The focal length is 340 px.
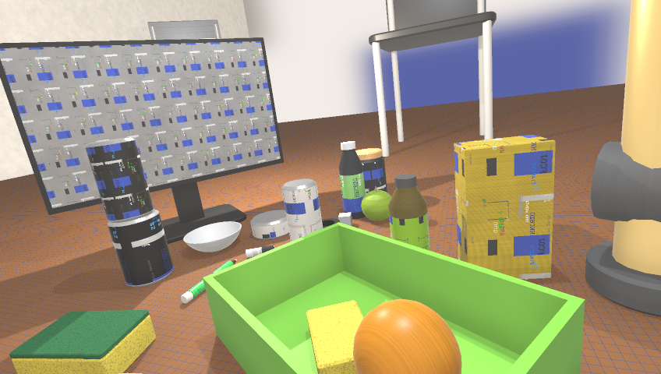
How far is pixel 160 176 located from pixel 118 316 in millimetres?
431

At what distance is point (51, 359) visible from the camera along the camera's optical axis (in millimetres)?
345

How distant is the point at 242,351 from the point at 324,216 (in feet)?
1.48

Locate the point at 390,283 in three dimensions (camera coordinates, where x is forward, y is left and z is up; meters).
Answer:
(0.427, -0.076, -0.121)

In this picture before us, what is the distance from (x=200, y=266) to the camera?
1.928 ft

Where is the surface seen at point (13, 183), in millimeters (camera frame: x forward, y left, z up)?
(2124, 1975, 22)

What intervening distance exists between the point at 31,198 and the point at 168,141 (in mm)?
1216

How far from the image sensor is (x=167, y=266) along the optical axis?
564 millimetres

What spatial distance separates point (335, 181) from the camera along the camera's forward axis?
41.81 inches

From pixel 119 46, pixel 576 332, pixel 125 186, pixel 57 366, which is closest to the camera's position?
pixel 576 332

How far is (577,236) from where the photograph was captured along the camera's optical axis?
518mm

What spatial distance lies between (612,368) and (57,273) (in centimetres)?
82.9

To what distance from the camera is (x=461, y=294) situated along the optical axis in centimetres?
34.4

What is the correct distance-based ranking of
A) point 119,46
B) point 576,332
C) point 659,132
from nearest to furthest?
point 576,332 → point 659,132 → point 119,46

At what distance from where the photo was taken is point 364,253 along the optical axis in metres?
0.45

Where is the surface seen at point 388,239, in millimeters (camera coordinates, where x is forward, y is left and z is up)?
(416, -71, -64)

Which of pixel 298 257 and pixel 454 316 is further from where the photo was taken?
pixel 298 257

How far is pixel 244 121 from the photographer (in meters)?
0.85

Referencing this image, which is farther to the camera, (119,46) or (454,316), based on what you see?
(119,46)

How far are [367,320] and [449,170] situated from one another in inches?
32.93

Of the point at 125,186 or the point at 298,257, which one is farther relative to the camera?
the point at 125,186

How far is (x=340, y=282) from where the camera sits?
1.551 ft

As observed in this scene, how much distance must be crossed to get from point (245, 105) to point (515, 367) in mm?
778
